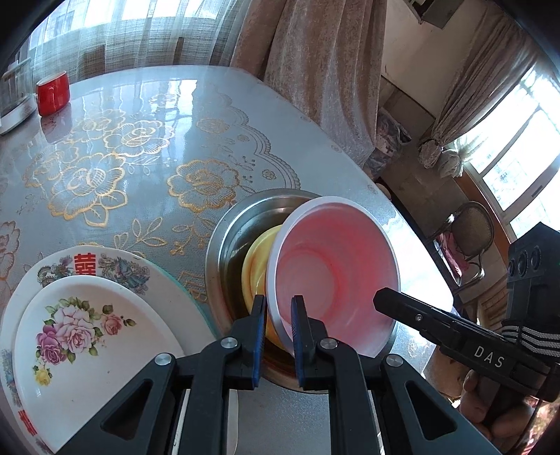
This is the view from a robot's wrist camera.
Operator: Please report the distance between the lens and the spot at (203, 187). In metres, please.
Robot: Roughly 0.239 m from the viewpoint.
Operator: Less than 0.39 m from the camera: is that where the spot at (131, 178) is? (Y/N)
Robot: Y.
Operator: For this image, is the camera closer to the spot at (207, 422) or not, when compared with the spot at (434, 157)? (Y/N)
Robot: Y.
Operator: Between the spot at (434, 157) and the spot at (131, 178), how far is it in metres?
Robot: Roughly 1.956 m in a straight line.
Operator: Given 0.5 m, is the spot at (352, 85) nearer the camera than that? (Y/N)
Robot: N.
